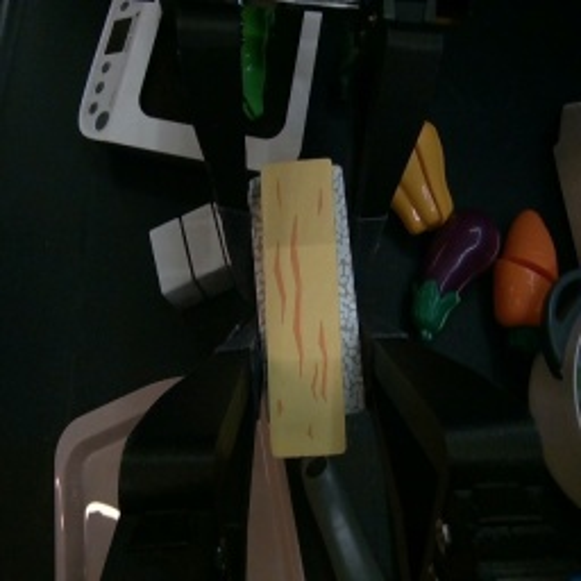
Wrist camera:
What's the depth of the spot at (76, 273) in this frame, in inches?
10.2
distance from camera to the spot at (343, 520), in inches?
7.7
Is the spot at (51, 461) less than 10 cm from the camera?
no
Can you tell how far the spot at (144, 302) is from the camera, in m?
0.253
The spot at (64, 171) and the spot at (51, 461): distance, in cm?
16.4
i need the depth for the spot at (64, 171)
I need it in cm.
28.0
